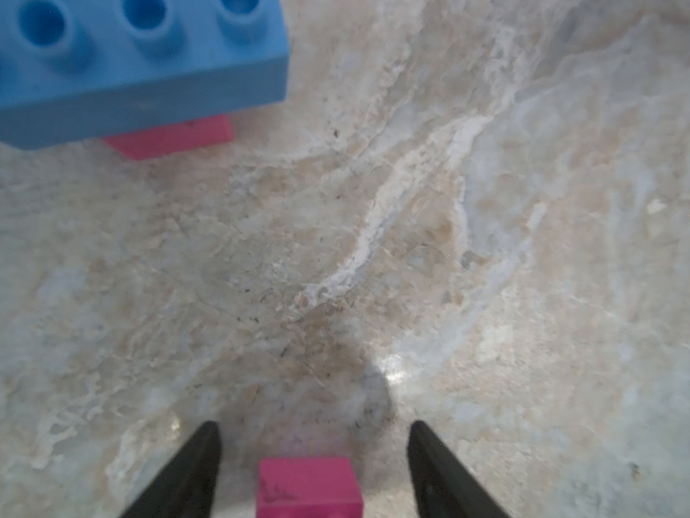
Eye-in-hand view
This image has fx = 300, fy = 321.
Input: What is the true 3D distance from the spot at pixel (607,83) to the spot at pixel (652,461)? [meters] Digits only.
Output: 0.147
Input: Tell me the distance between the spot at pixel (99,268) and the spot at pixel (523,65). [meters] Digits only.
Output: 0.159
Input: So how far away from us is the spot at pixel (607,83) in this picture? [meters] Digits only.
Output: 0.124
